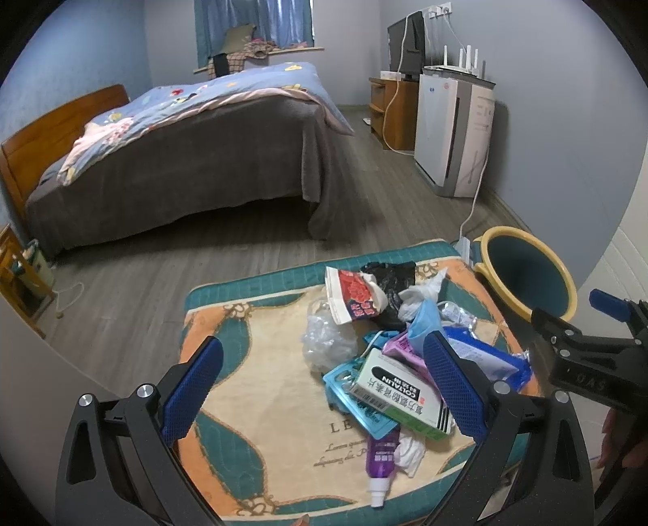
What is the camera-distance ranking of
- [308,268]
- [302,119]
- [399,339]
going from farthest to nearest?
[302,119] → [308,268] → [399,339]

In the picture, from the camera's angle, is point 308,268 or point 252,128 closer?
point 308,268

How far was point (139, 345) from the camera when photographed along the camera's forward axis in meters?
0.579

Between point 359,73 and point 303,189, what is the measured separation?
9.238ft

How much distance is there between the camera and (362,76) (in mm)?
2447

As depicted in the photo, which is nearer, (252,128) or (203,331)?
(203,331)

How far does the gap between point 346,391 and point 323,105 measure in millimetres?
761

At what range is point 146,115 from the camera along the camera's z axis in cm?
66.5

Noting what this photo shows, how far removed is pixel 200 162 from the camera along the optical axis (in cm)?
70.7

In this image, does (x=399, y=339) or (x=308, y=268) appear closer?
(x=399, y=339)

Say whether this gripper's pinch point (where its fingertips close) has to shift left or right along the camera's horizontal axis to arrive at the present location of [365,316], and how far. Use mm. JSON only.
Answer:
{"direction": "right", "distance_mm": 51}

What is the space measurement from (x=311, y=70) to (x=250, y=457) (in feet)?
6.141

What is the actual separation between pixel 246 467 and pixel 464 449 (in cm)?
26.4

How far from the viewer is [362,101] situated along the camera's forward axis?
8.855 feet

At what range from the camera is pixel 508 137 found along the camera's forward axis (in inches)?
29.67

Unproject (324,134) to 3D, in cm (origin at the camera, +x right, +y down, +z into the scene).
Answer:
(0.1, -40.0, 67.5)

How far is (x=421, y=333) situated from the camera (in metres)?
0.255

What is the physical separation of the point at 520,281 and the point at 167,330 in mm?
982

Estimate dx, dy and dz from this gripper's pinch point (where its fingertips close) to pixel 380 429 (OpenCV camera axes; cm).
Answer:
(5.8, 13.2, 8.2)

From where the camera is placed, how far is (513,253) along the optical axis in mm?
463

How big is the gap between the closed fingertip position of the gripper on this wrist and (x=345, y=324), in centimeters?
17.5

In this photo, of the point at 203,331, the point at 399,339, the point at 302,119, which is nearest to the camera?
the point at 399,339

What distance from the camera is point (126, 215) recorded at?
811 mm

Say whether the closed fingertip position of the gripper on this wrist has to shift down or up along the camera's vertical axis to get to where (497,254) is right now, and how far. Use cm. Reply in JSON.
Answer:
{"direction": "up", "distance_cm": 6.3}

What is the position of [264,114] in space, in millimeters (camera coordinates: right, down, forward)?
(-180, -457, 631)

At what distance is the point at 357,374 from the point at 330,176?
64.1 centimetres

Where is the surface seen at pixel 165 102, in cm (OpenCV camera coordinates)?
(-64.9, -67.3, 69.7)
